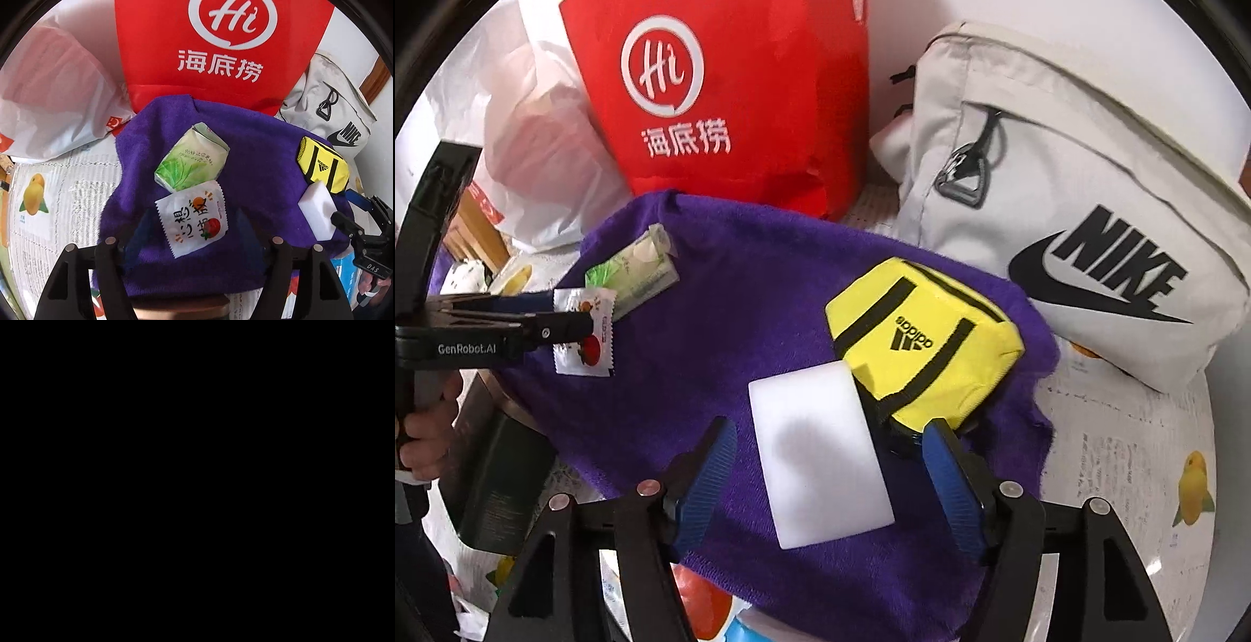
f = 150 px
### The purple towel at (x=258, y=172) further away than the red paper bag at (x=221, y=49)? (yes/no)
Yes

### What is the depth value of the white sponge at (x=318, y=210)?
14.5cm

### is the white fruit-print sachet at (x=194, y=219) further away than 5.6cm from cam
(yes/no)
Yes

